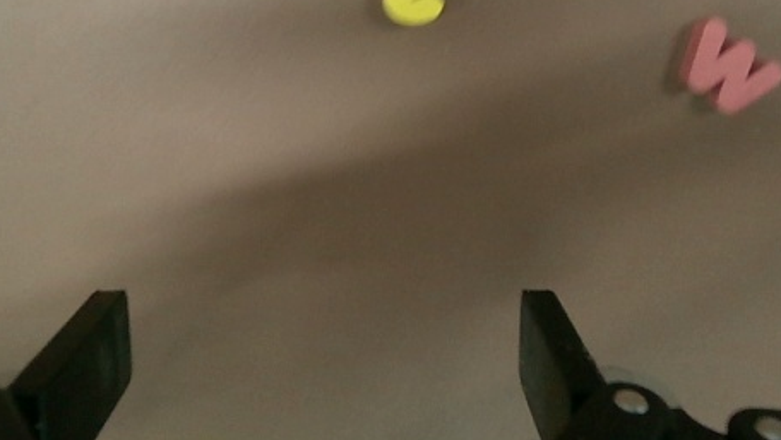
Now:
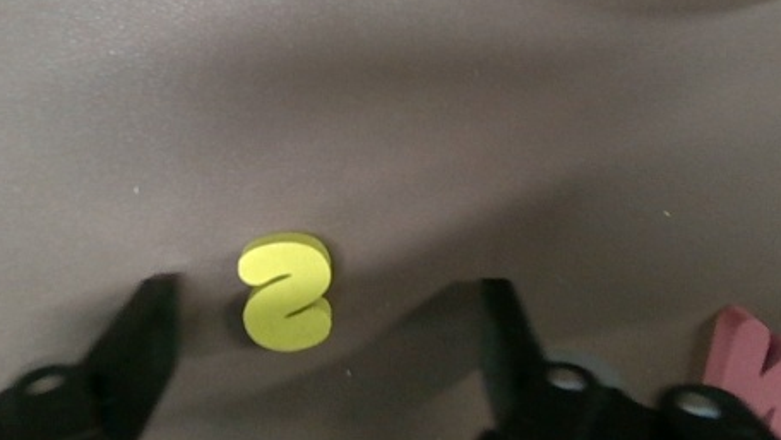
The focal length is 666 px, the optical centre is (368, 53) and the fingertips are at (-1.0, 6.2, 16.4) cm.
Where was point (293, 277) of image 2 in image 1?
out of view
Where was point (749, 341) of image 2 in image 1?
[712, 34]
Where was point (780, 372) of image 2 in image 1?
[730, 55]
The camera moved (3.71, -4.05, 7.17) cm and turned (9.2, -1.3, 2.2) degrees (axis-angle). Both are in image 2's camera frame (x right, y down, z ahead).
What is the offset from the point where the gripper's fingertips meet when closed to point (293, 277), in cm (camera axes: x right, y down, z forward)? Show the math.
Match in image 1: out of view, so can't triangulate
Depth ≈ 14.3 cm
Right of the camera = (x - centre x) × depth / focal length = (293 - 368) × 14.3 / 666 = -1.6 cm
Down from the camera = (y - centre y) × depth / focal length = (277 - 53) × 14.3 / 666 = 4.8 cm
Offset = (right, down, depth) - fingertips = (-1.6, 4.8, 14.3) - (-1.0, 6.2, 16.4) = (-0.6, -1.4, -2.1) cm
Between the fingers? maybe
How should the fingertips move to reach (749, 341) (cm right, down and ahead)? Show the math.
Match in image 1: (712, 34)
Lens distortion: small
Without the rotation = (712, 34) rotated by (-9.2, 1.3, -2.2) degrees = (735, 128)
Parallax in y = 128 - 341 = -213 px
Pixels from centre = 128 - 53 = 75 px
Depth = (focal length × move down - pixels from centre × move ahead) / parallax = (666 × (-4.05) - 75 × 7.17) / (-213) = (-2697.3 - 537.75) / (-213) = -3235.05 / (-213) = 15.2 cm
Right of the camera ≈ 8.8 cm
Down from the camera ≈ 6.7 cm
Offset = (right, down, depth) - fingertips = (8.8, 6.7, 15.2) - (-1.0, 6.2, 16.4) = (9.8, 0.5, -1.2) cm
Between the fingers? no
